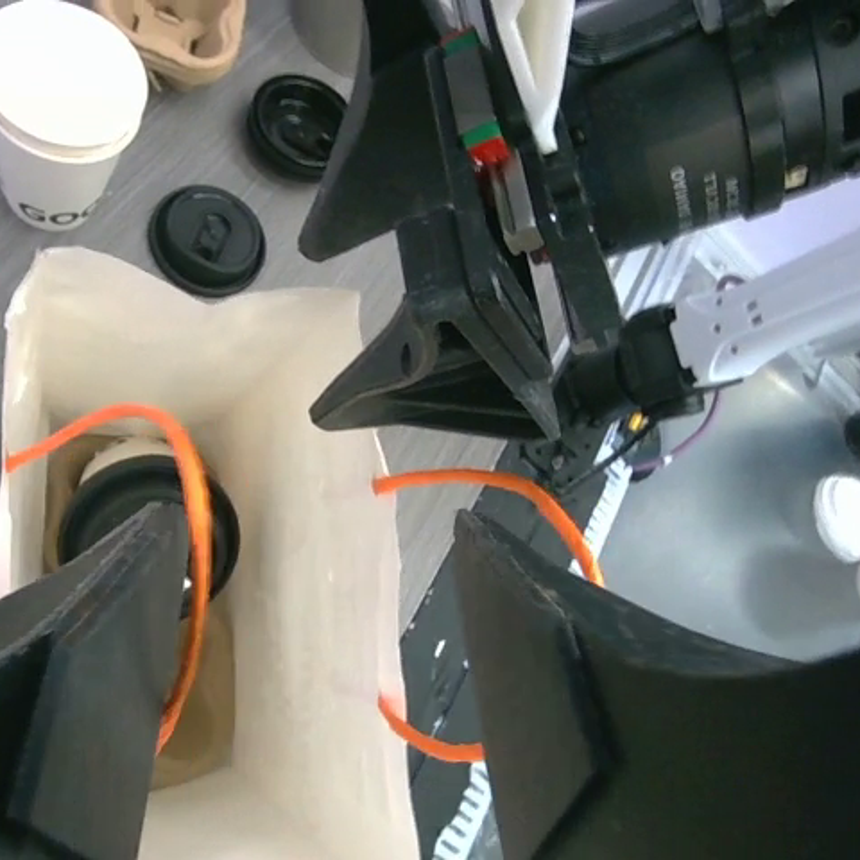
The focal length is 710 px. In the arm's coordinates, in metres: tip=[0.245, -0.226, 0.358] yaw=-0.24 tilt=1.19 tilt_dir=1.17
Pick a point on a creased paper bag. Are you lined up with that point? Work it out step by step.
Creased paper bag: at (314, 780)
Going straight down, the gripper lands at: (124, 599)
Gap right in the image: about 0.063 m
Gap up in the image: about -0.082 m
Image right, in the arm's axes = (cos(yaw), sin(yaw)) = (cos(-0.24), sin(-0.24)) = (0.971, -0.238)
Image up, in the arm's axes = (-sin(yaw), cos(yaw)) = (0.238, 0.971)
Move = gap right * image right + gap up * image up = 0.063 * (0.971, -0.238) + (-0.082) * (0.238, 0.971) = (0.042, -0.095) m
Goal = tip + move = (0.245, -0.226) + (0.042, -0.095) = (0.287, -0.321) m
Length of the move = sqrt(0.042^2 + (-0.095)^2) = 0.104 m
Lined up (within 0.02 m)? 0.104 >= 0.02, so no
